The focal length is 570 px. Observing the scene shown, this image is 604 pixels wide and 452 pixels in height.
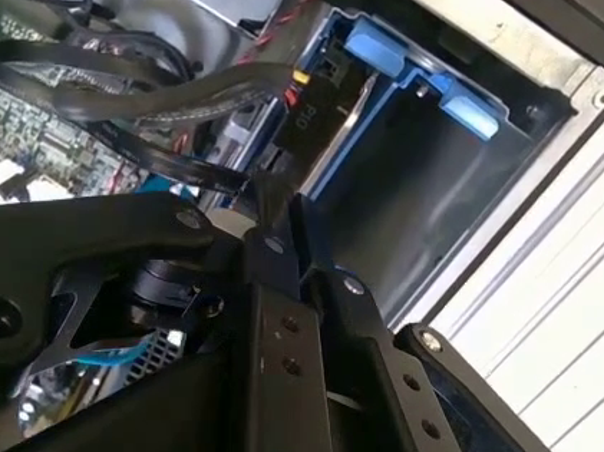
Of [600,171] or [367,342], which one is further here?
[600,171]

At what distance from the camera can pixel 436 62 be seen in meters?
0.161

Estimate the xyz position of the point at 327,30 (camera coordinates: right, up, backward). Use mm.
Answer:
(7, 54, -158)

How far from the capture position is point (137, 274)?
10.4 cm

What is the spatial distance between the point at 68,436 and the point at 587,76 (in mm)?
145

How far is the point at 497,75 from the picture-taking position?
16.0 cm

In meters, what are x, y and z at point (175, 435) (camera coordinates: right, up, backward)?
(-0.016, -0.027, -0.072)

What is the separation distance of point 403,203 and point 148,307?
147mm

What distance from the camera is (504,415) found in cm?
10.7

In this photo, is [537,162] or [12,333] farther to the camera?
[537,162]

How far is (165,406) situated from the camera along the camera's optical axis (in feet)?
0.249

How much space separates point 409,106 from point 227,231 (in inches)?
7.41

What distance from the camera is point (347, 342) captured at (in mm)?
108

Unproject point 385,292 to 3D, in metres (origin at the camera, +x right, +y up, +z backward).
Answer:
(0.029, -0.023, -0.204)

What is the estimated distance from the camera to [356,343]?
0.106m

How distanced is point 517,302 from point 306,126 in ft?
0.790

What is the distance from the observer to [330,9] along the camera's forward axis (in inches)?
6.17

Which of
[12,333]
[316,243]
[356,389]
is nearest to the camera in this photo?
[12,333]

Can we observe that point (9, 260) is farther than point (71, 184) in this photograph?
No

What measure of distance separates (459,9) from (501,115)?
0.124ft

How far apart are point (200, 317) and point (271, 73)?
78mm

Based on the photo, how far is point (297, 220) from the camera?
150 millimetres

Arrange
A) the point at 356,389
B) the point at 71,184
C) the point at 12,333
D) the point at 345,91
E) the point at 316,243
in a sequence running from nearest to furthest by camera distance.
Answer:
the point at 12,333 → the point at 356,389 → the point at 316,243 → the point at 345,91 → the point at 71,184
